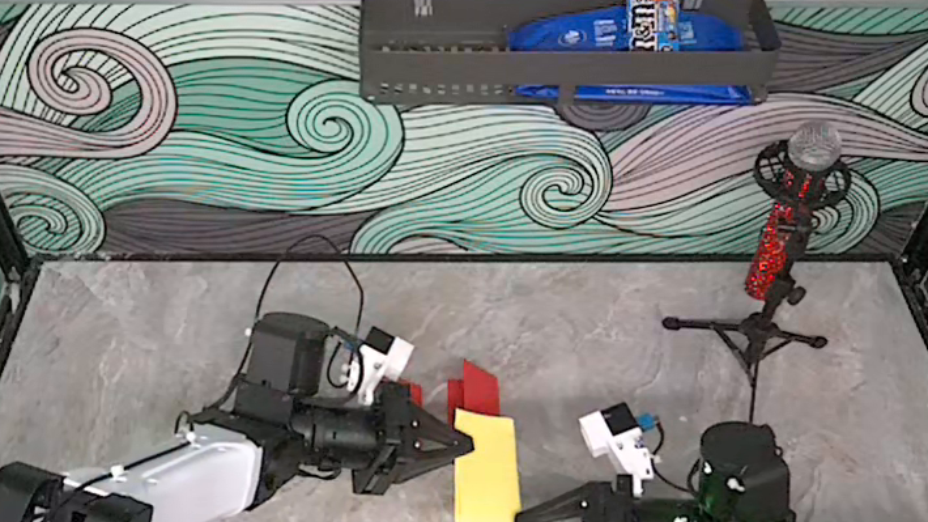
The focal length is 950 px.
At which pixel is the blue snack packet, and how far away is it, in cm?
(651, 15), 91.7 cm
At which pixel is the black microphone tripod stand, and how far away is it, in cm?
(753, 338), 107.7 cm
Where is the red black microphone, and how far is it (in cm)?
(805, 172), 96.9 cm
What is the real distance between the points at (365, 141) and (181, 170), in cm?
23.5
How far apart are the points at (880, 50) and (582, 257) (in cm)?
42.5
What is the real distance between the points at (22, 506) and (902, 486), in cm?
89.4
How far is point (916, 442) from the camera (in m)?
1.055
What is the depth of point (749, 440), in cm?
74.2
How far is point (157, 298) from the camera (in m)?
1.196
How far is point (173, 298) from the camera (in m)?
1.201
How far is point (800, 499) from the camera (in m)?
1.008
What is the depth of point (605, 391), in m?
1.105
